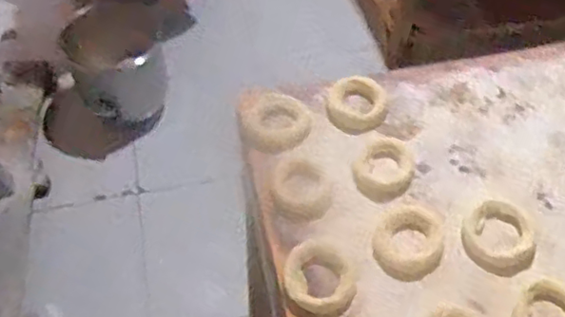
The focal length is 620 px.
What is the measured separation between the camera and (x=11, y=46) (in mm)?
2113

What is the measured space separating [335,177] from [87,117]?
143.6 centimetres

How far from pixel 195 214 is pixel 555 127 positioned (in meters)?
1.224

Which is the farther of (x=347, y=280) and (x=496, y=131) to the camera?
(x=496, y=131)

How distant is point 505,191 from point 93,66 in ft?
5.104

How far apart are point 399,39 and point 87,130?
1.014 meters

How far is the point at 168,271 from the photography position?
5.568 feet

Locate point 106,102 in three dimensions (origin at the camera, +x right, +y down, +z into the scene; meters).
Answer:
(-0.531, -0.168, 1.878)

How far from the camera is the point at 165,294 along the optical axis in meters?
1.685

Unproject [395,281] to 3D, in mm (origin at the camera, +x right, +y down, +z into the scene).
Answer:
(96, 105, 525)

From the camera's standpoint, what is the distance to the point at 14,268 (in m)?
1.470

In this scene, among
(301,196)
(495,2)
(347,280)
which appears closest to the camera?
(347,280)

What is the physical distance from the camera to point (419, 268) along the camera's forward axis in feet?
1.746

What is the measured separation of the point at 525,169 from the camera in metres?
0.590

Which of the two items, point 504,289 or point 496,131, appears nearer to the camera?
point 504,289

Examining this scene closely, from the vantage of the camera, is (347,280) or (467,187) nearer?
(347,280)

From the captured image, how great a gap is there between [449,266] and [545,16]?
175.1 centimetres

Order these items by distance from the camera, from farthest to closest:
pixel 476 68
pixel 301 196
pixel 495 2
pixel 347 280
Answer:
pixel 495 2, pixel 476 68, pixel 301 196, pixel 347 280

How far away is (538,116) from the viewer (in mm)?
630

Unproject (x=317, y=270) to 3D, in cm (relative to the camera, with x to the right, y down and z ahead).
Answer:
(3.0, 9.7, 53.7)

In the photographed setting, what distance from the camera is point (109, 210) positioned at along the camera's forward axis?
1.761 m

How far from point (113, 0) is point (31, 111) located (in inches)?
16.08

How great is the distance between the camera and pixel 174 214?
170.9 cm
